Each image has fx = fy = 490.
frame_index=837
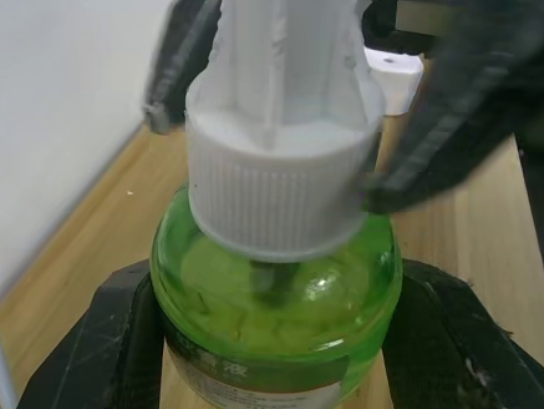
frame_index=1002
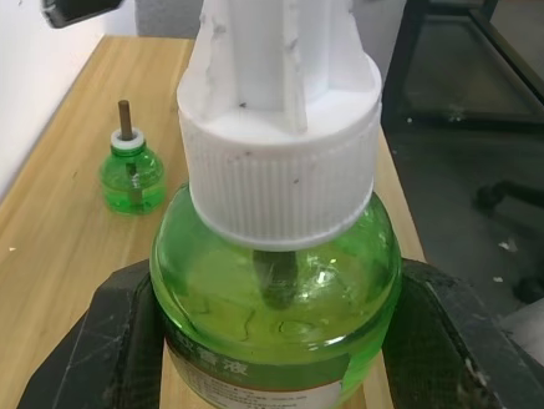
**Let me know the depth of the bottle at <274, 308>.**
6.9 cm

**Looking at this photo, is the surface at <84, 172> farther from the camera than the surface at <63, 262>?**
Yep

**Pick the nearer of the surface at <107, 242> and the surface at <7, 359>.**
The surface at <7, 359>

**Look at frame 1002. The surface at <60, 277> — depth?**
29.0 cm

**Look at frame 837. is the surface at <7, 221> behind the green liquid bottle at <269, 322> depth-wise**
Yep

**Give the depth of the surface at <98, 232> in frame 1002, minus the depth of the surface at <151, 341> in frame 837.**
24.9 cm

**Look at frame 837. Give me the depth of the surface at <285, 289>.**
6.7 cm

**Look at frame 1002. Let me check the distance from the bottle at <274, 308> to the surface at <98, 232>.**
28.0 cm

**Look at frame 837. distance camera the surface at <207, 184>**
6.1 cm

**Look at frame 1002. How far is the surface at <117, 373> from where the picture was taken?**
5.9 cm

